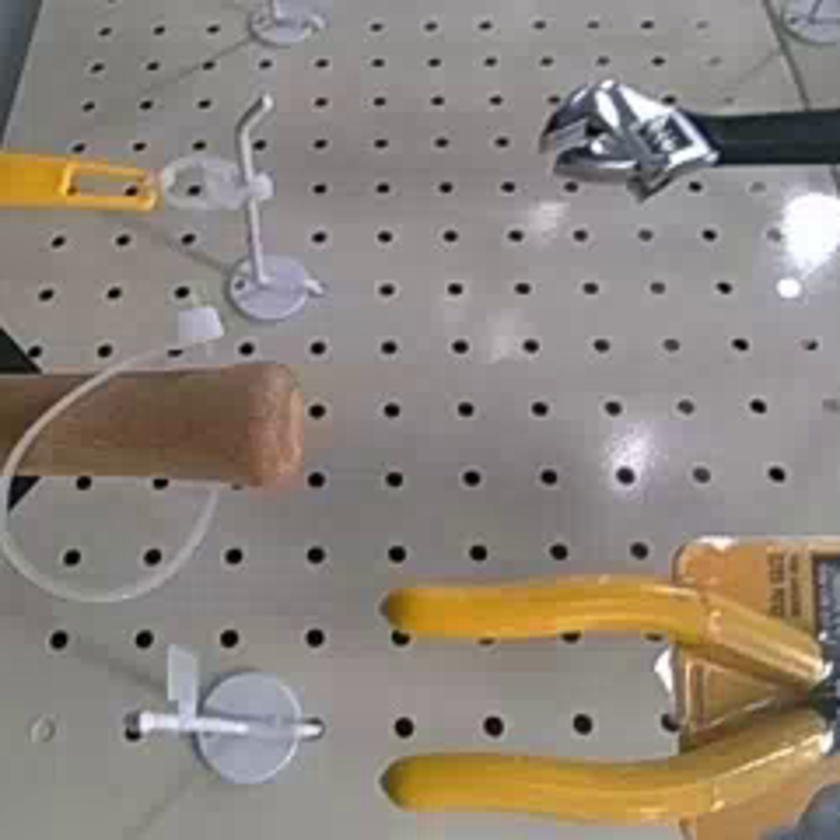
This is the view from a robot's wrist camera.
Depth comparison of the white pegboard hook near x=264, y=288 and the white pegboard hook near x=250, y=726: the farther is the white pegboard hook near x=264, y=288.
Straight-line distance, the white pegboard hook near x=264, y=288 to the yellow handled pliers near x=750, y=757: 236 mm.
